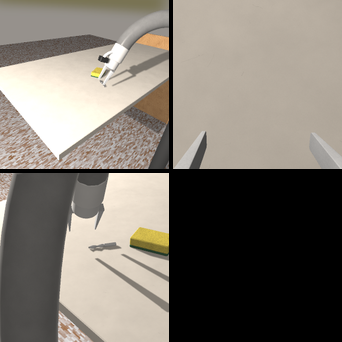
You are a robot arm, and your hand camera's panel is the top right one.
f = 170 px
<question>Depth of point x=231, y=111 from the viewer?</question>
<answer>Approximately 14.8 centimetres</answer>
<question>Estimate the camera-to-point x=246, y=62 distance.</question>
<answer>Approximately 16.0 centimetres</answer>
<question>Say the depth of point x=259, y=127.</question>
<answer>Approximately 14.7 centimetres</answer>
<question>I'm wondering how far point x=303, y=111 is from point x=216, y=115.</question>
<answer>Approximately 7.5 centimetres</answer>
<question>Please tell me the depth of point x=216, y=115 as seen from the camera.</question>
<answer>Approximately 14.7 centimetres</answer>
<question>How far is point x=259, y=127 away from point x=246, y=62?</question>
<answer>Approximately 6.0 centimetres</answer>
